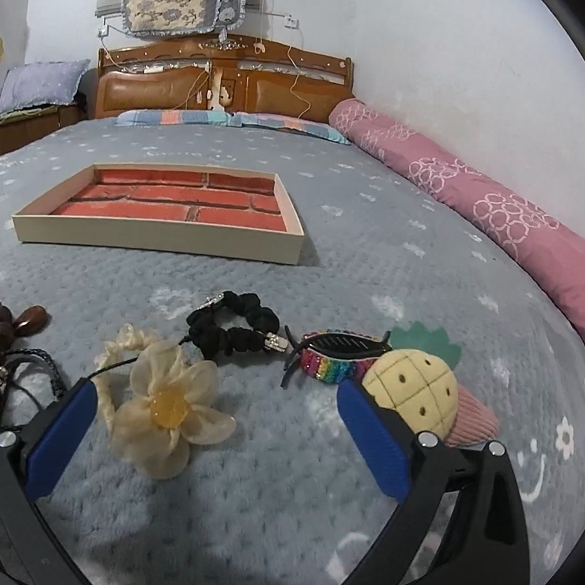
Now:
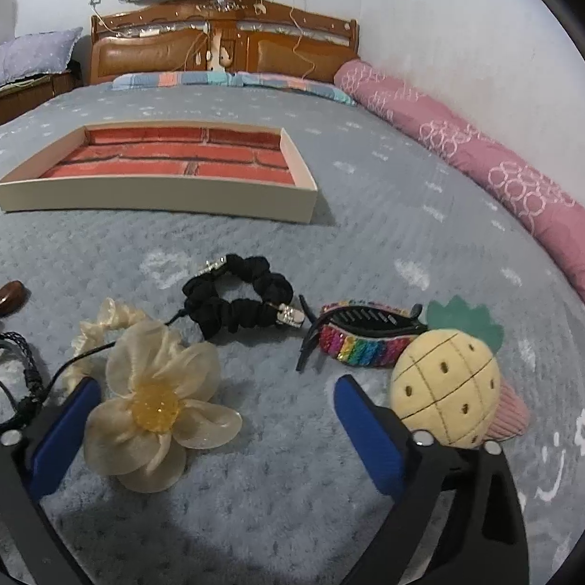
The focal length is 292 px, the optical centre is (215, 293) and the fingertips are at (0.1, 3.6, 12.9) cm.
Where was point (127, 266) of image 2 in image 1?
[138, 299]
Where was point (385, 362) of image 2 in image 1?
[356, 378]
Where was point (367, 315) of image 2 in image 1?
[341, 341]
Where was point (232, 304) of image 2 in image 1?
[228, 332]
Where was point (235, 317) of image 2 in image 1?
[231, 340]
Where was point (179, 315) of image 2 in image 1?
[184, 341]
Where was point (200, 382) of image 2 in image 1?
[203, 392]
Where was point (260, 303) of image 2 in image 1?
[251, 331]
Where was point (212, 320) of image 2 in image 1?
[211, 343]
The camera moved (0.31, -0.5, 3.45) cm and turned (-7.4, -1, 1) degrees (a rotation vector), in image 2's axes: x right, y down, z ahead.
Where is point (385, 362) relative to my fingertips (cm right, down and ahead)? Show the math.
Same point in image 1: (356, 378)
Lens distortion: too large to triangulate
Depth ~ 13.7 cm
Right of the camera ~ 9.3 cm
Down from the camera ~ 3.8 cm
From the fingertips = (right, down, depth) - fingertips = (9.3, 3.8, 13.7) - (0.1, 3.6, 12.9) = (9.2, 0.2, 0.8) cm
Between the fingers? no
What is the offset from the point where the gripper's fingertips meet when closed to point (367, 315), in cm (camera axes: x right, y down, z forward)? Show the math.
Same point in image 1: (341, 341)
Lens distortion: too large to triangulate
Depth ~ 14.8 cm
Right of the camera ~ 8.5 cm
Down from the camera ~ 1.2 cm
From the fingertips = (right, down, depth) - fingertips = (8.5, 1.2, 14.8) - (0.1, 3.6, 12.9) = (8.4, -2.4, 1.9) cm
Between the fingers? no
